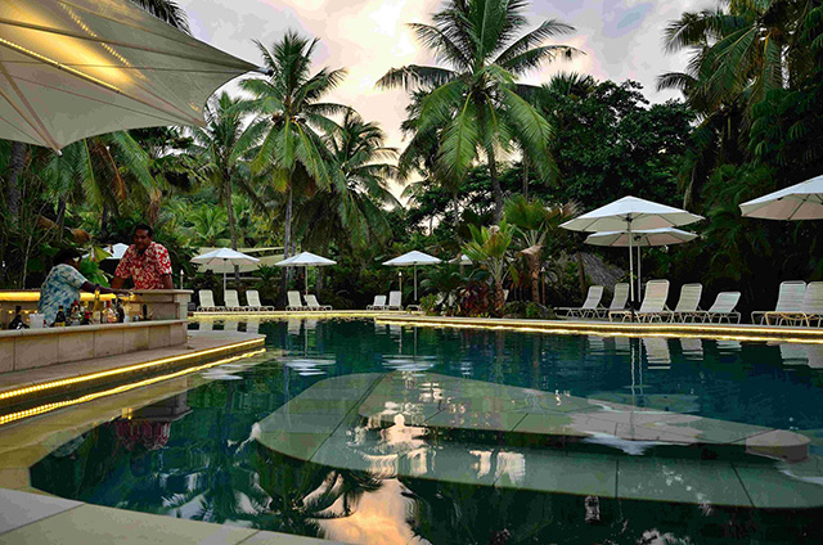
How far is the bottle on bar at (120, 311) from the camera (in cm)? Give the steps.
Opposite edges: (117, 296), (120, 323)
Real span ≈ 35.4 cm
Span in the image = √((120 − 117)² + (323 − 296)²) = 27 px
Focal length ≈ 640 px
Depth = focal length × real span / span in the image = 640 × 35.4 / 27 = 839.1 cm
